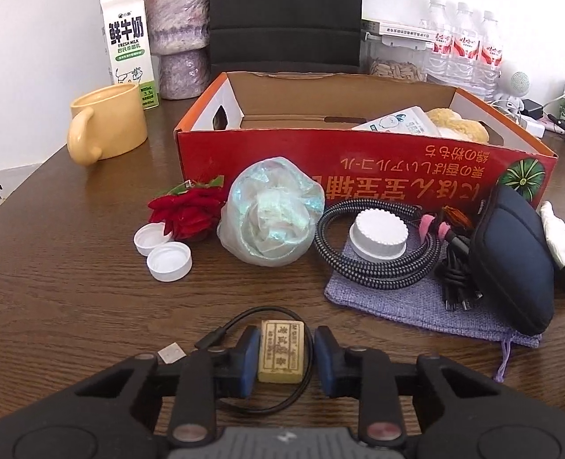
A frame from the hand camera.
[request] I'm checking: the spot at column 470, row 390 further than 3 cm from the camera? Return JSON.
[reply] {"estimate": true}
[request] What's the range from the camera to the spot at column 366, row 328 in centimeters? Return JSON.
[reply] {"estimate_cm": 17.4}
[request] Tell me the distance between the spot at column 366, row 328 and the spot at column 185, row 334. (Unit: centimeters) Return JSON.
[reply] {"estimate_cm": 10.1}
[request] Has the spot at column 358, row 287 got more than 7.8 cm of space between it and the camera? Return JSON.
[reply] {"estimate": true}
